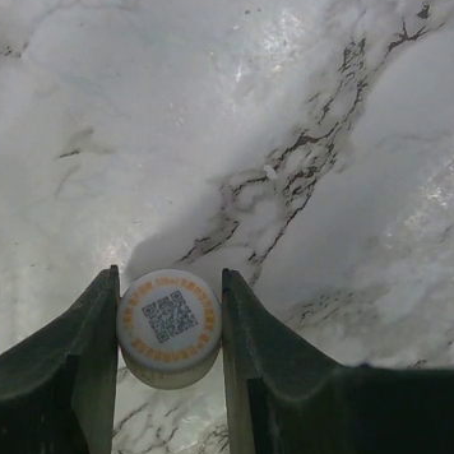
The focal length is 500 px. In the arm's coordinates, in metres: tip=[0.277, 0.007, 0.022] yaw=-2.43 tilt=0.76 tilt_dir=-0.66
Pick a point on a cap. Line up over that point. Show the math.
Cap: at (168, 318)
Spot straight below the gripper: (176, 284)
Error right in the image ~ 0.002 m
Error up in the image ~ -0.005 m
Image right, in the arm's axes = (cos(yaw), sin(yaw)) = (cos(-2.43), sin(-2.43)) = (-0.757, -0.653)
Image up, in the arm's axes = (-sin(yaw), cos(yaw)) = (0.653, -0.757)
Move = error right * image right + error up * image up = 0.002 * (-0.757, -0.653) + (-0.005) * (0.653, -0.757) = (-0.005, 0.002) m
Goal = tip + move = (0.277, 0.007) + (-0.005, 0.002) = (0.272, 0.009) m
Distance to move = sqrt((-0.005)**2 + 0.002**2) = 0.005 m
Lined up before the move (within 0.02 m)? 0.005 < 0.02, so yes
